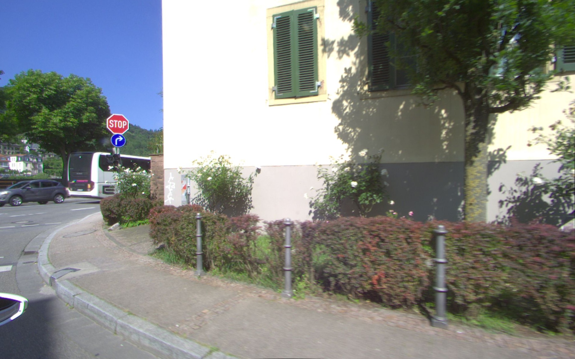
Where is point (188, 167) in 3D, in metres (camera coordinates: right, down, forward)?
(-2.57, -0.44, 7.57)

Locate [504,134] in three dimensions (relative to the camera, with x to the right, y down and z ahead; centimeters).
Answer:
(393, -89, 533)

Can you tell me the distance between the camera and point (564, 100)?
5.05m

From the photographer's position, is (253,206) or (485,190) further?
(253,206)

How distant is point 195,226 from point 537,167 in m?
5.96

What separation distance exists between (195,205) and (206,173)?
0.83 metres

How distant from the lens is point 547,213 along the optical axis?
16.9 ft

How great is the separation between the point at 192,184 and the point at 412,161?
524 centimetres

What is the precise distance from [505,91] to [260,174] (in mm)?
4759

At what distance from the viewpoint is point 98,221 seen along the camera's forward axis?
1119cm

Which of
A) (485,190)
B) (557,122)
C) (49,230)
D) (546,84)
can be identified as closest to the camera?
(546,84)

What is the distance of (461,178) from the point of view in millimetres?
5558

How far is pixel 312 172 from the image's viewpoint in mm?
6478

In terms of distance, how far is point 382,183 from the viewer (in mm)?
6004

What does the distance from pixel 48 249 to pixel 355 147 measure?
7654 mm

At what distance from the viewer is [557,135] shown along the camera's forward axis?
16.7 ft

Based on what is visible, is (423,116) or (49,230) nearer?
(423,116)

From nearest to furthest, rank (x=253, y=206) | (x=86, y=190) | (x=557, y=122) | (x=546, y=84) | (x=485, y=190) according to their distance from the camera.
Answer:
(x=546, y=84) → (x=485, y=190) → (x=557, y=122) → (x=253, y=206) → (x=86, y=190)

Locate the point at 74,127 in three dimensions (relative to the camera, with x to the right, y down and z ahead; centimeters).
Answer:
(-2482, -643, 3426)

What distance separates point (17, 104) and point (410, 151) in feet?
138

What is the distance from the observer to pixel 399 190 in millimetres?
5922

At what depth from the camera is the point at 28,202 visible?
19542 millimetres

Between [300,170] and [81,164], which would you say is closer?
[300,170]
